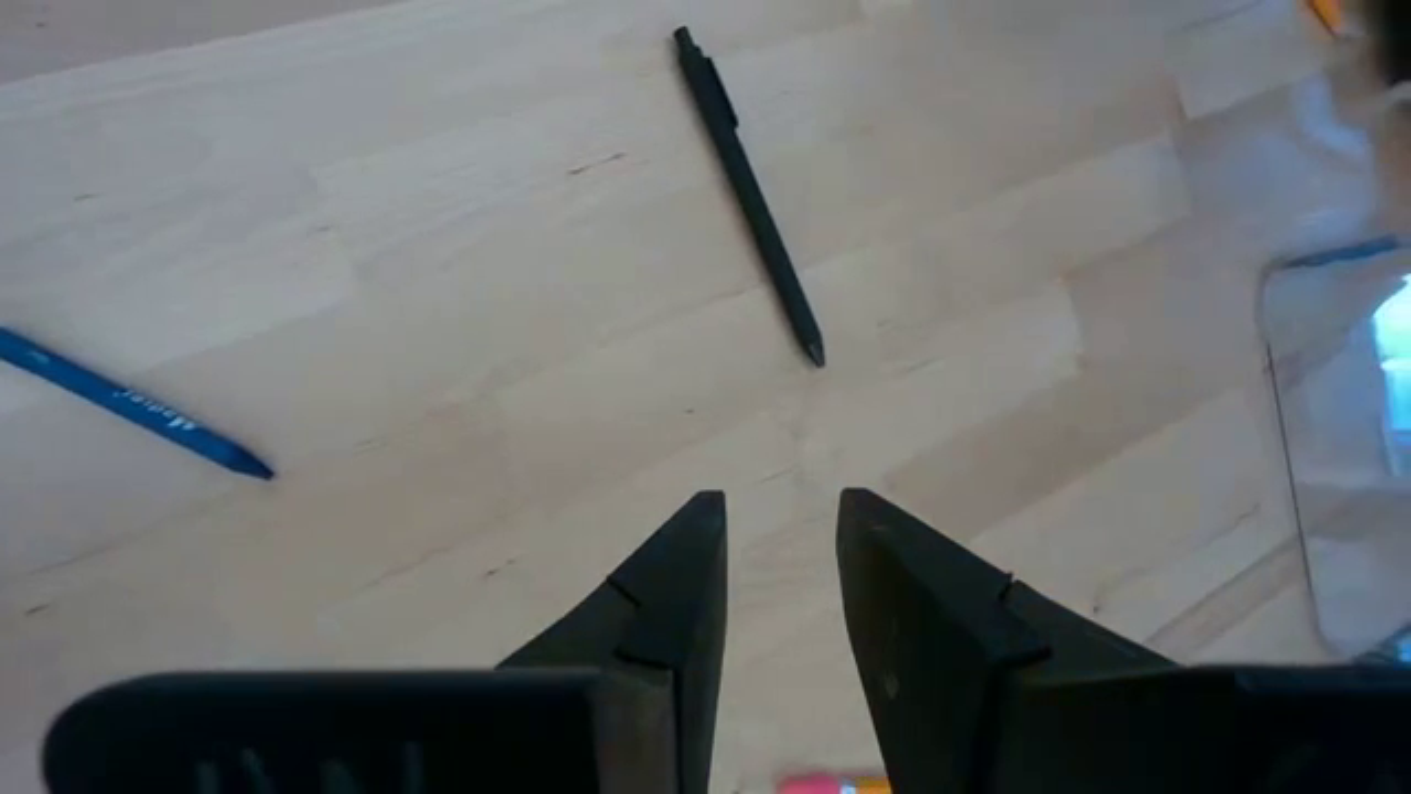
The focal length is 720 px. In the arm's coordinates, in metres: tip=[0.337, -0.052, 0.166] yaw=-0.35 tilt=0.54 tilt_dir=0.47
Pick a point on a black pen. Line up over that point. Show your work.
Black pen: pixel (697, 67)
Going straight down, the gripper lands at: (567, 470)
Offset right in the picture ≈ 0.048 m
Offset up in the picture ≈ 0.159 m
Picture right, in the arm's axes = (cos(yaw), sin(yaw)) = (cos(-0.35), sin(-0.35)) = (0.939, -0.343)
Picture up, in the arm's axes = (-sin(yaw), cos(yaw)) = (0.343, 0.939)
Move = offset right × picture right + offset up × picture up = 0.048 × (0.939, -0.343) + 0.159 × (0.343, 0.939) = (0.100, 0.133) m
New position = tip + move = (0.337, -0.052) + (0.100, 0.133) = (0.437, 0.081) m
Length of the move = √(0.100² + 0.133²) = 0.166 m
Already lined up (within 0.02 m)? 0.166 ≥ 0.02, so no
